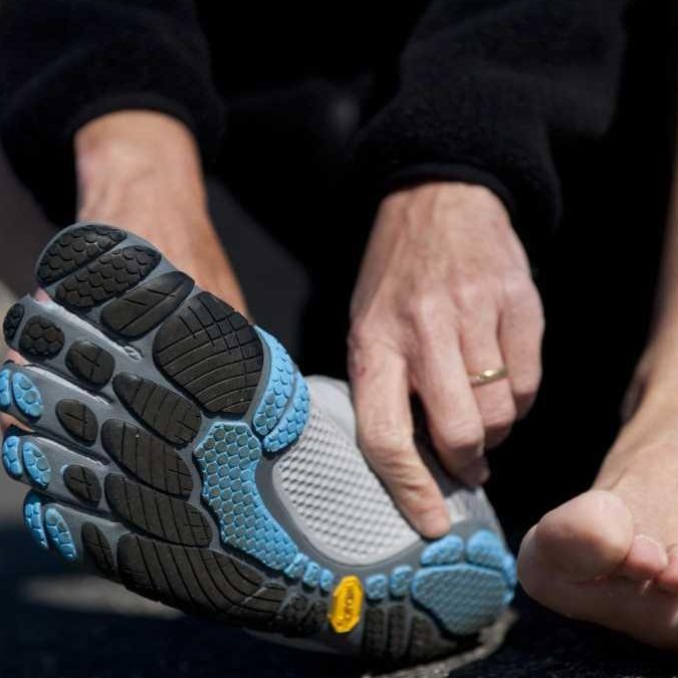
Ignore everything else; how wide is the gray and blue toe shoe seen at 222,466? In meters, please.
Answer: roughly 0.110 m
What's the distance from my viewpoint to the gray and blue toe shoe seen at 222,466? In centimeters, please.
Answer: roughly 69.1 cm
